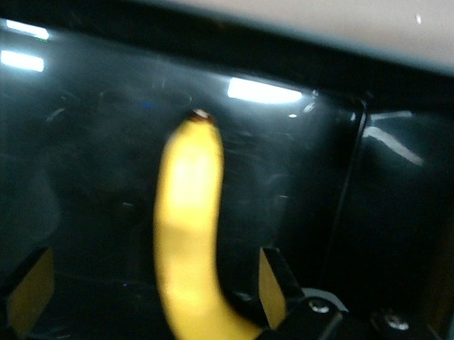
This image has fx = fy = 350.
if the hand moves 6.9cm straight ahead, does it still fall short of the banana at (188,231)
No.
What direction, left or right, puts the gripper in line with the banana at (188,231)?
right
